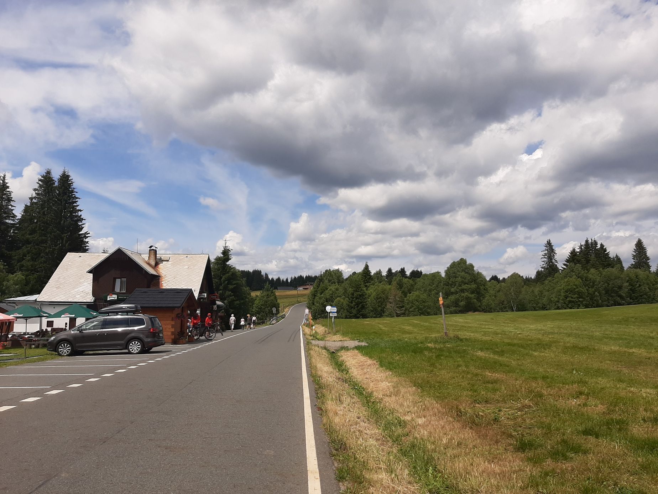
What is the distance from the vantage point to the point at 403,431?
7.20m

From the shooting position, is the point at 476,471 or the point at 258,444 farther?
the point at 258,444

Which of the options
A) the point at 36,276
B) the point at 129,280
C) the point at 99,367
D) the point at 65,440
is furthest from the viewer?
the point at 36,276

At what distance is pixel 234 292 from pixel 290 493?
66.5 meters

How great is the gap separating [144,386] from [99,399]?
1794 mm

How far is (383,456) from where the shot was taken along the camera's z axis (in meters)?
5.62

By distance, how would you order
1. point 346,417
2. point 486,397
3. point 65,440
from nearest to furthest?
point 65,440, point 346,417, point 486,397

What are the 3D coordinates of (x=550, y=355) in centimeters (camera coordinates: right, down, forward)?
(807, 395, 1695)

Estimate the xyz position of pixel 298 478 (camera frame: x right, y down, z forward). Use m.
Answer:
(-0.32, 2.42, 4.88)

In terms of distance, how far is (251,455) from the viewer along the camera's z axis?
18.5ft

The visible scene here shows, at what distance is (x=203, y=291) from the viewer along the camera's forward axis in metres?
50.4

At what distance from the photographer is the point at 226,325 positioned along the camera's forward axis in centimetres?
6650

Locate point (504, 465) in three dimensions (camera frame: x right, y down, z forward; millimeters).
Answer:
(2050, 2559, 5453)

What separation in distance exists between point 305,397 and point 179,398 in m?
2.57

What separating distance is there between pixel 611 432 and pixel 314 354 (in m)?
14.3

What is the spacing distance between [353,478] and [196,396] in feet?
18.5

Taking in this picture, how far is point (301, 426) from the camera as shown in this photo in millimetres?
7234

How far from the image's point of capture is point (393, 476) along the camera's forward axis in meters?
4.91

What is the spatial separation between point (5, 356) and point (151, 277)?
26.6m

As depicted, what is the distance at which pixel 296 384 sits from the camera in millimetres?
11727

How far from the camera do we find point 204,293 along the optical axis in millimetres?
46438

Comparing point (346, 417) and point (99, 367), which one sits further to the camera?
point (99, 367)
